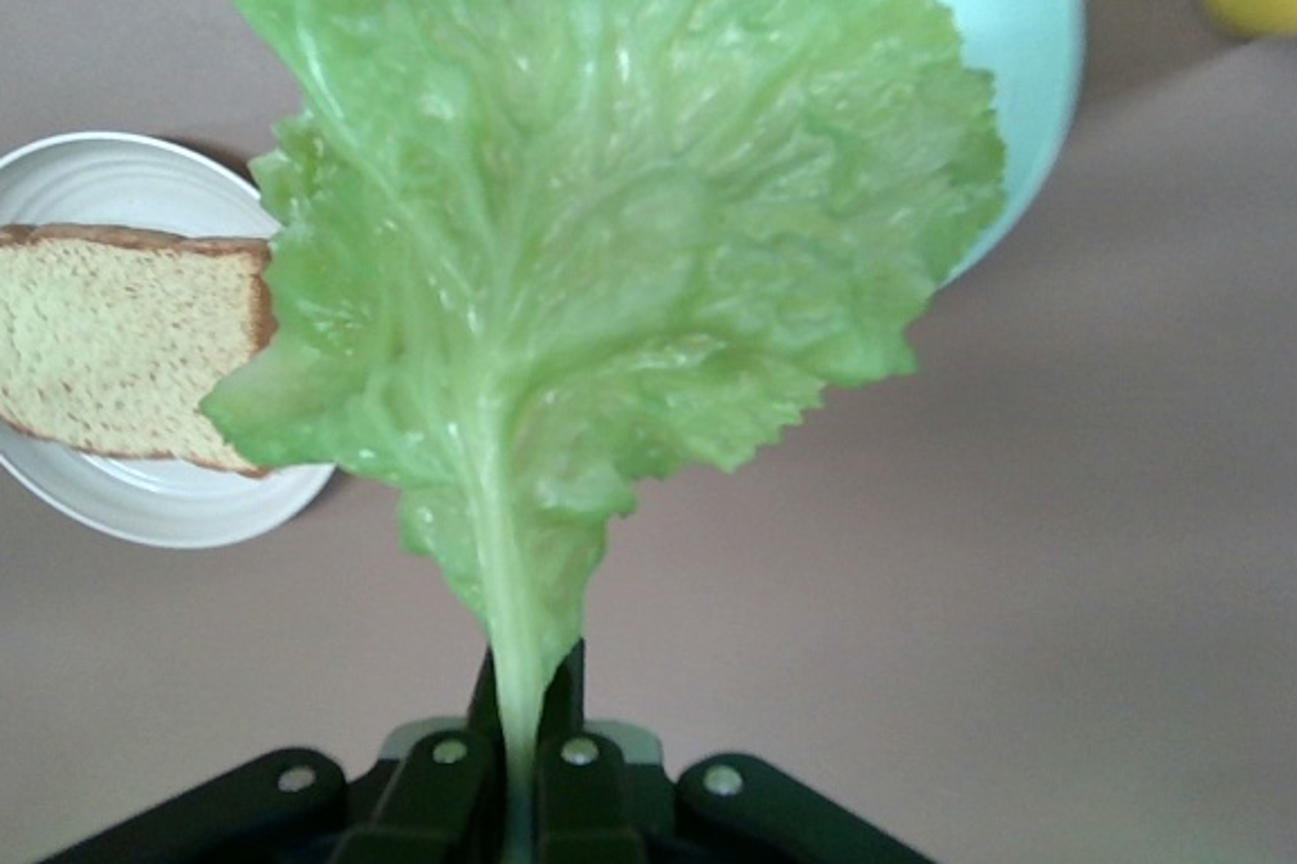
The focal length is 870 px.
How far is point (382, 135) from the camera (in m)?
0.116
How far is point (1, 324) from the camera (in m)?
0.391
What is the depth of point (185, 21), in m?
0.366
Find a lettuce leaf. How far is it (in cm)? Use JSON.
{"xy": [629, 176], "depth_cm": 11.7}
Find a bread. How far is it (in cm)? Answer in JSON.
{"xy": [102, 333], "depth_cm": 38.9}
